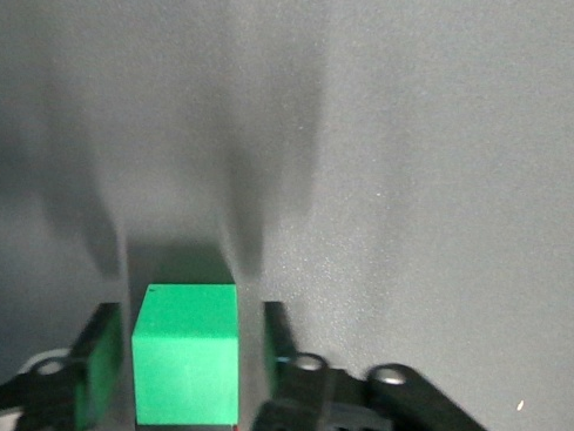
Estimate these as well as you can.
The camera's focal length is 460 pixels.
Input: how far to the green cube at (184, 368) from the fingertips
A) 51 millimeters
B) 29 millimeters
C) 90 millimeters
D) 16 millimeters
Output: B
